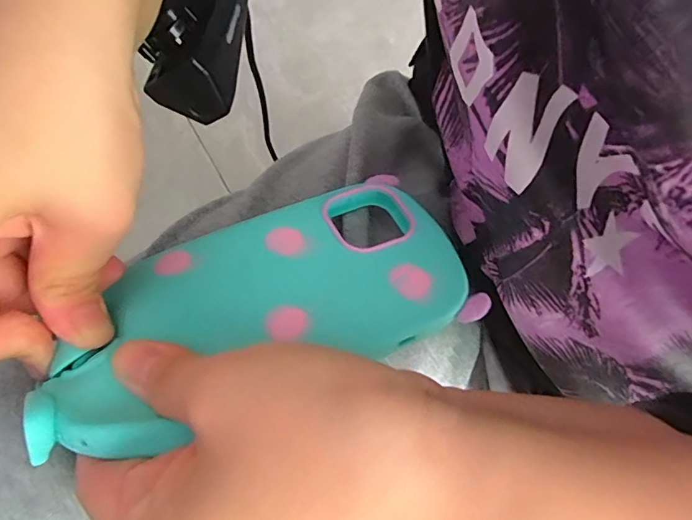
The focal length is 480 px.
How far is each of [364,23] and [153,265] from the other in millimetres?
774

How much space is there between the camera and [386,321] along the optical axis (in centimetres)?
17.9

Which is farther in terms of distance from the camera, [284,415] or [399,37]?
[399,37]

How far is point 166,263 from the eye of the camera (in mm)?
193

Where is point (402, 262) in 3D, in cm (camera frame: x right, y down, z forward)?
(2.3, 0.1, 19.5)

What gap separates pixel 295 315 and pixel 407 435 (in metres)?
0.079

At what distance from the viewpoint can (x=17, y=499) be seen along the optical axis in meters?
0.144

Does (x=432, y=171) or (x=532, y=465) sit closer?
(x=532, y=465)

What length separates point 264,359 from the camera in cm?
12.5

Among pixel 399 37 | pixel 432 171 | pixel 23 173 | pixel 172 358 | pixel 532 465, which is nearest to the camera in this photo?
pixel 532 465

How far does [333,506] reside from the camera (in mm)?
105

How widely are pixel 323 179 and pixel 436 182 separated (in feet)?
0.210

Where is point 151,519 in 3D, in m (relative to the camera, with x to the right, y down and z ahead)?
(-0.048, 0.064, 0.119)

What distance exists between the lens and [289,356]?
0.411 feet

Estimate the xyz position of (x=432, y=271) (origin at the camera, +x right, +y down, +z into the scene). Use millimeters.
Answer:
(35, 5, 194)

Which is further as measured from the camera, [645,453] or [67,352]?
[67,352]

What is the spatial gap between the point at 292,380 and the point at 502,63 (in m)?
0.096

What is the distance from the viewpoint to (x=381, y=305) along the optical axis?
183mm

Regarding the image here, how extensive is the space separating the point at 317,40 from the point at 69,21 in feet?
2.686

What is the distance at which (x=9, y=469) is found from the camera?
147 mm

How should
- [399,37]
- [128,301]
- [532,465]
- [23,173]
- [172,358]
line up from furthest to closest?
[399,37] > [128,301] > [172,358] > [23,173] > [532,465]

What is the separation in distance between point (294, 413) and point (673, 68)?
0.104 meters

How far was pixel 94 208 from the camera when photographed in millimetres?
144
